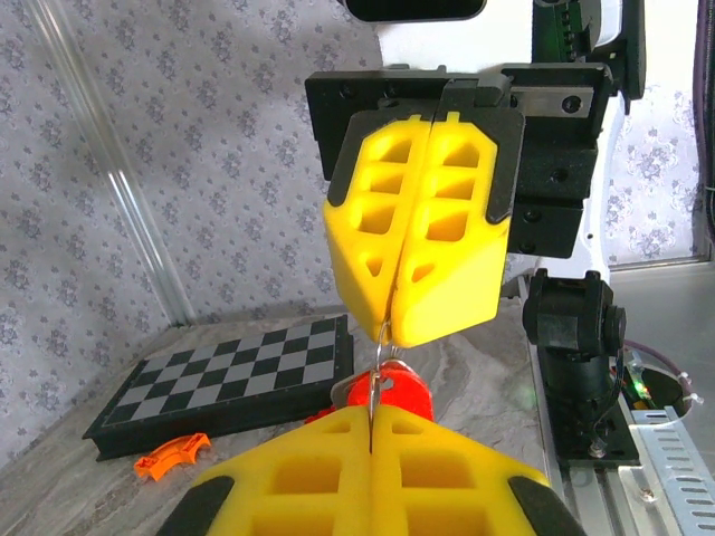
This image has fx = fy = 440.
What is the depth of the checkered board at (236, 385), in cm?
60.8
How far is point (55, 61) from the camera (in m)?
0.787
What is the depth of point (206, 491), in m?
0.061
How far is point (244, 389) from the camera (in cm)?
57.9
